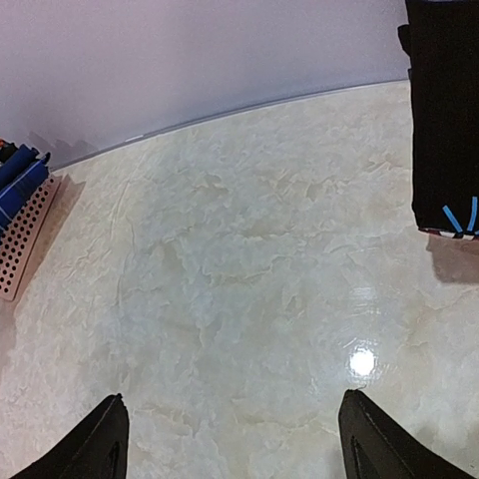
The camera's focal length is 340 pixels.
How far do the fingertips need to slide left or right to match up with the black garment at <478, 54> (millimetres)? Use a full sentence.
The arm's lateral step to align the jaws with the black garment at <478, 54> is 180 millimetres right.
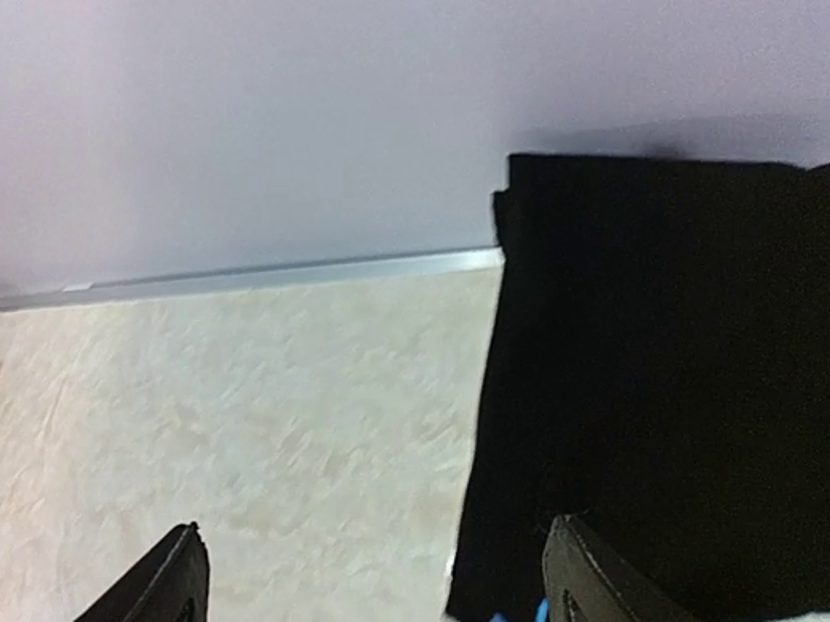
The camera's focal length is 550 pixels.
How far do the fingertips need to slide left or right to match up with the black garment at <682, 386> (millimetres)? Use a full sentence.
The arm's lateral step to align the jaws with the black garment at <682, 386> is 124 millimetres right.
